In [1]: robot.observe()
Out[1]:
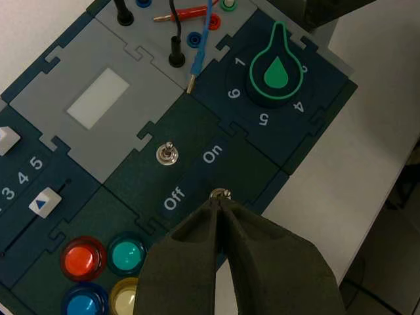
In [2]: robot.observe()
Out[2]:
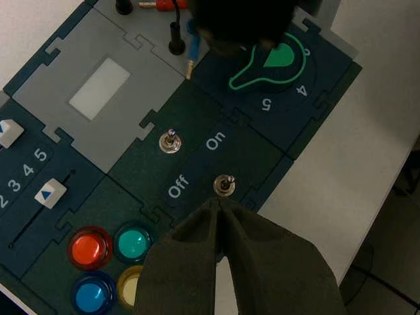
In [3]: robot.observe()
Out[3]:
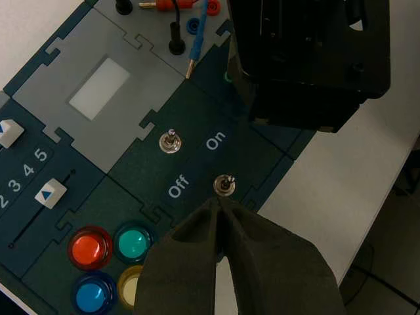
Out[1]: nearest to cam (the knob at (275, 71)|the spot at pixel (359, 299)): the knob at (275, 71)
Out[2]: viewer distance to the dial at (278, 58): 215 mm
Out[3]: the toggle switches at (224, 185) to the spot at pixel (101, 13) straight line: 177 mm
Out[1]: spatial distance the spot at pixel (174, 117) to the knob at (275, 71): 86 mm
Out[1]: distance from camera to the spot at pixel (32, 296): 204 mm
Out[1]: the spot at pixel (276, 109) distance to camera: 236 mm
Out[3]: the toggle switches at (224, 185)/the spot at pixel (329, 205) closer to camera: the toggle switches at (224, 185)
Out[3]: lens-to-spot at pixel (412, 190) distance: 513 mm
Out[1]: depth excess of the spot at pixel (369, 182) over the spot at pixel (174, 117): 87 mm
